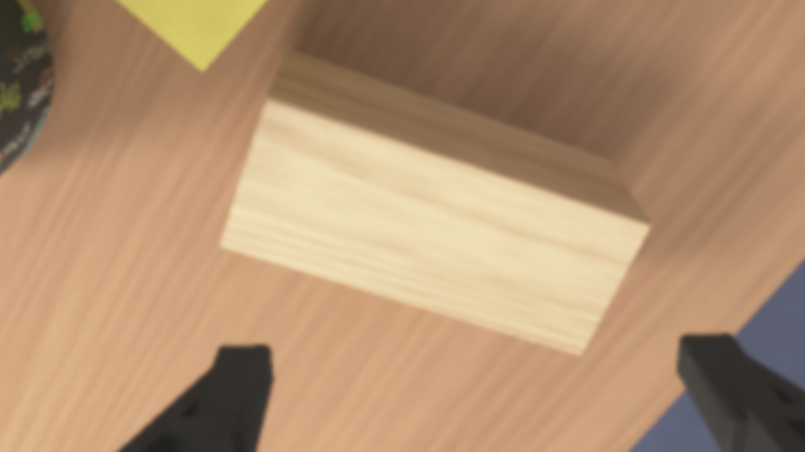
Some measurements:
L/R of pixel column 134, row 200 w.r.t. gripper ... left
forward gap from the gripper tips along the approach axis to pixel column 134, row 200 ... 10.8 cm
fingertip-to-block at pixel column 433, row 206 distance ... 6.6 cm
